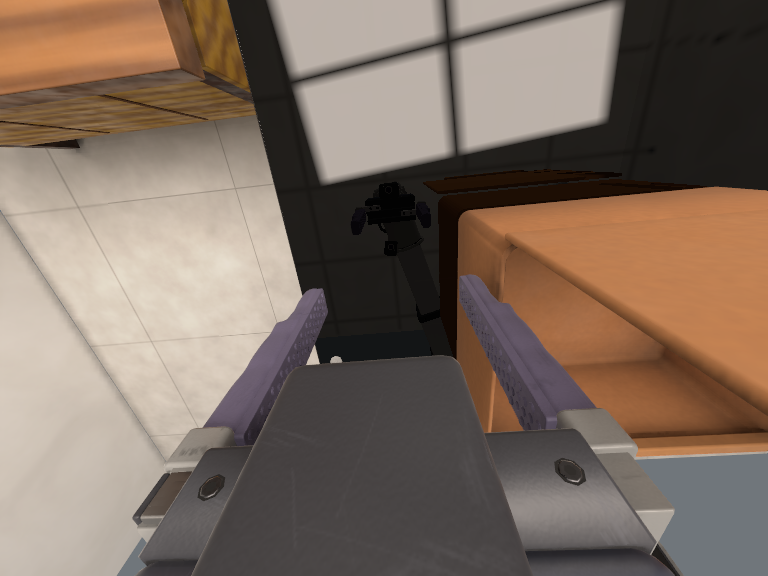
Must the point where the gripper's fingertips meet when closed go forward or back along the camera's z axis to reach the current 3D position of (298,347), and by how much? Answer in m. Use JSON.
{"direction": "back", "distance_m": 0.047}

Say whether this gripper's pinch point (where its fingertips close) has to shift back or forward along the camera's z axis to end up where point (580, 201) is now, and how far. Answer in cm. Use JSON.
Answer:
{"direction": "forward", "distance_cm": 6.0}

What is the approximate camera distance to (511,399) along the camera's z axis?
0.094 meters

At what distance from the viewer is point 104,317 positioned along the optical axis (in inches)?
47.74

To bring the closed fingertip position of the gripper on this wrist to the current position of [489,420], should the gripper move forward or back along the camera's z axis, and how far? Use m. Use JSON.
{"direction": "forward", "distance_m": 0.032}

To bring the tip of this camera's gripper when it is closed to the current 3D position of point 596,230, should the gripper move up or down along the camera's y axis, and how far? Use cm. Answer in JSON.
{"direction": "up", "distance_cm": 3.1}

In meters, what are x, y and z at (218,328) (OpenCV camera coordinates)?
(-0.730, 0.179, 1.224)

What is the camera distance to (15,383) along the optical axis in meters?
1.027

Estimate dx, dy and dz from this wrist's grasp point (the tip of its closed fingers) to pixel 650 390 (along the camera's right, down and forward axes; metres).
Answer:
(0.250, 0.094, 0.096)

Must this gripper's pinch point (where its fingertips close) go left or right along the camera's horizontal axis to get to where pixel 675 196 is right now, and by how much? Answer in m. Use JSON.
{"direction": "right", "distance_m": 0.216}

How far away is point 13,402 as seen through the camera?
101.8cm

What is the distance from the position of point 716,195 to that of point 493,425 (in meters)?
0.241

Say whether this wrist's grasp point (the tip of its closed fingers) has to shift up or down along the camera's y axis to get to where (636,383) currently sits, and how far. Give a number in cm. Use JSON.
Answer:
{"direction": "down", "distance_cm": 9.0}

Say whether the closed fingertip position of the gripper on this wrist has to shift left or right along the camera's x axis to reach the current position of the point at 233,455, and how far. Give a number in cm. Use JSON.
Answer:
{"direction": "left", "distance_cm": 3.7}

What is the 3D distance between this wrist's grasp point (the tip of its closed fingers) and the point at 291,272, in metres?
1.011

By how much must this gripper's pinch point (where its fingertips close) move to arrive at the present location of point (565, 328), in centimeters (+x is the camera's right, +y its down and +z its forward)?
(18.5, 3.8, 12.1)

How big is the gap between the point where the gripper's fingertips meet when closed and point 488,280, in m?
0.062

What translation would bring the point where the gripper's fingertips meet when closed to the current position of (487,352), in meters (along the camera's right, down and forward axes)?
(0.039, 0.023, -0.051)

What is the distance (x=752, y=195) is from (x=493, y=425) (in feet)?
0.813

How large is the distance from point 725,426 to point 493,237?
262 millimetres
